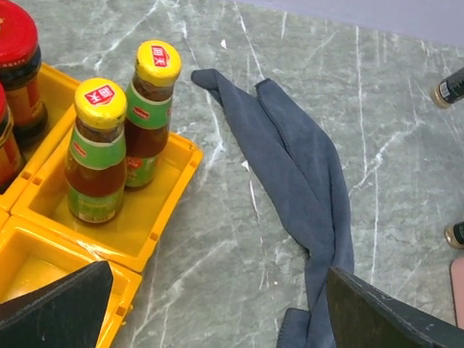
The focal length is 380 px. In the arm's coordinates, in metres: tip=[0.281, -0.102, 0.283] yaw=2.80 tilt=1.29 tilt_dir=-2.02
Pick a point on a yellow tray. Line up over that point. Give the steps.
Yellow tray: at (124, 240)
Spot straight below the gripper: (134, 338)
Gap right in the image ≈ -0.023 m
Gap up in the image ≈ 0.101 m
Image right, in the arm's axes = (cos(yaw), sin(yaw)) = (cos(2.80), sin(2.80)) = (-0.942, 0.335)
Image up, in the arm's axes = (-sin(yaw), cos(yaw)) = (-0.335, -0.942)
Move = gap right × image right + gap up × image up = -0.023 × (-0.942, 0.335) + 0.101 × (-0.335, -0.942) = (-0.012, -0.103) m
New position = tip + move = (0.281, -0.102) + (-0.012, -0.103) = (0.269, -0.205) m
Length of the move = √((-0.012)² + (-0.103)²) = 0.104 m
Lined up before the move (within 0.02 m)? 0.104 ≥ 0.02, so no
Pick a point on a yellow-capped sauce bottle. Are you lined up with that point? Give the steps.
Yellow-capped sauce bottle: at (150, 90)
Spot straight below the gripper: (134, 338)
Gap right in the image ≈ -0.029 m (measured in the arm's xy plane; from this camera angle, the point appears right of the landing spot)
Gap up in the image ≈ 0.163 m
Image right, in the arm's axes = (cos(yaw), sin(yaw)) = (cos(2.80), sin(2.80)) = (-0.942, 0.335)
Image up, in the arm's axes = (-sin(yaw), cos(yaw)) = (-0.335, -0.942)
Move = gap right × image right + gap up × image up = -0.029 × (-0.942, 0.335) + 0.163 × (-0.335, -0.942) = (-0.027, -0.163) m
New position = tip + move = (0.281, -0.102) + (-0.027, -0.163) = (0.254, -0.265) m
Length of the move = √((-0.027)² + (-0.163)²) = 0.165 m
Lined up (within 0.02 m)? 0.165 ≥ 0.02, so no
